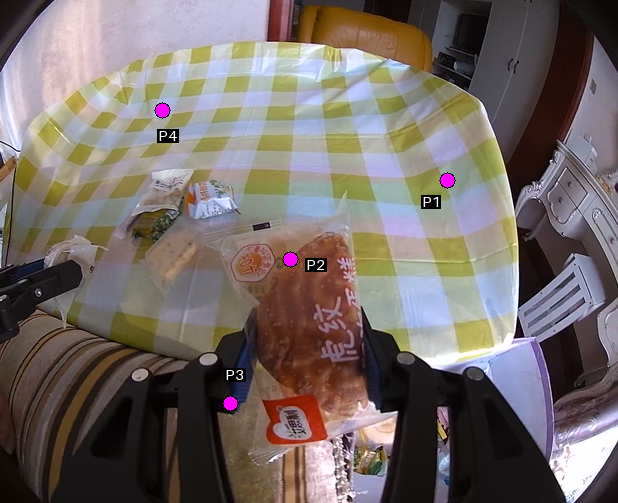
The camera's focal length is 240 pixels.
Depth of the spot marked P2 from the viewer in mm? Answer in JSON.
{"estimate_mm": 108}
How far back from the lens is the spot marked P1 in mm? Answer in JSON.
{"estimate_mm": 291}
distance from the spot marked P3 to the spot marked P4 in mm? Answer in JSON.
{"estimate_mm": 612}
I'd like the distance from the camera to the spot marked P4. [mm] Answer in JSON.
{"estimate_mm": 418}
